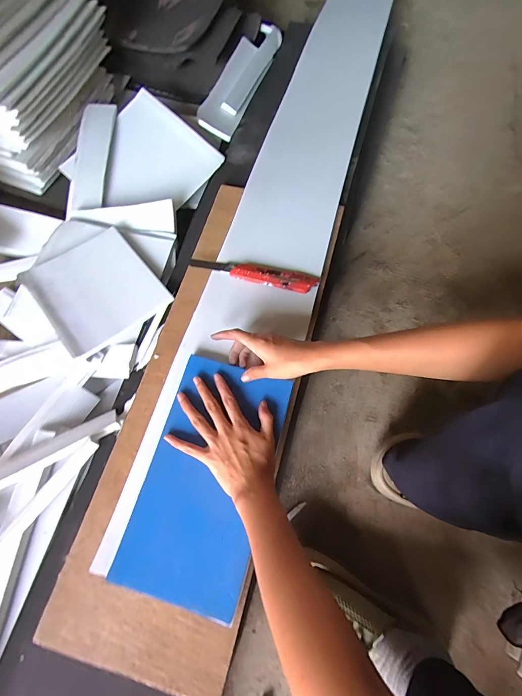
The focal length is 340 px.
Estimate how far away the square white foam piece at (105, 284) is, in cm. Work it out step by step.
Edge pixels: (48, 320), (141, 258)
Physical span ≈ 17.4 cm
Apparent span = sqrt((141 - 48)^2 + (320 - 258)^2) = 112 px
Depth = focal length * physical span / apparent span = 340 * 17.4 / 112 = 52.8 cm
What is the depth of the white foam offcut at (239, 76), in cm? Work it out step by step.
Edge pixels: (268, 24), (209, 133)
Physical span ≈ 25.4 cm
Apparent span = sqrt((268 - 209)^2 + (133 - 24)^2) = 124 px
Depth = focal length * physical span / apparent span = 340 * 25.4 / 124 = 69.6 cm
